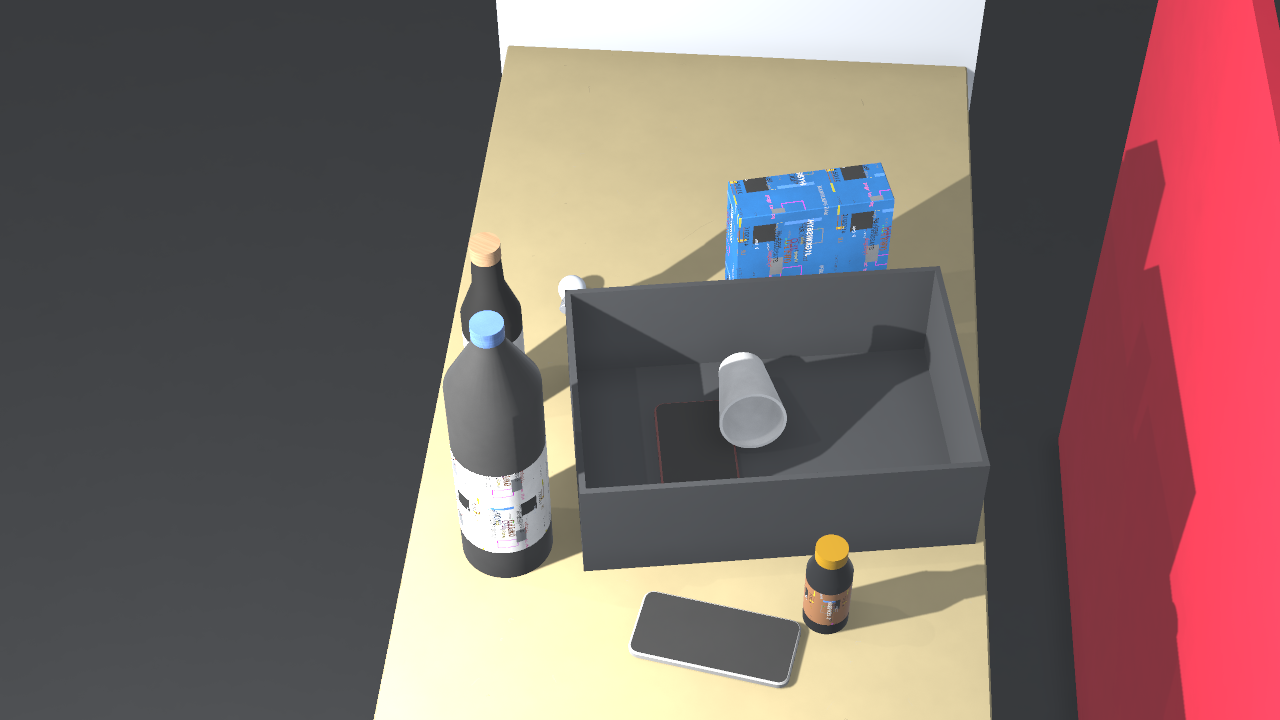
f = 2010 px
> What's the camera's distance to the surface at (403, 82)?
That's 11.5ft.
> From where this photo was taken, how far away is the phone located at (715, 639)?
It's roughly 6.1ft from the lens.
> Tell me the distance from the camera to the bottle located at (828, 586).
That's 6.0ft.
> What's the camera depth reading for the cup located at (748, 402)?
The camera is 6.7ft from the cup located at (748, 402).
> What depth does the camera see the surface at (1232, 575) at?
Around 6.0ft.
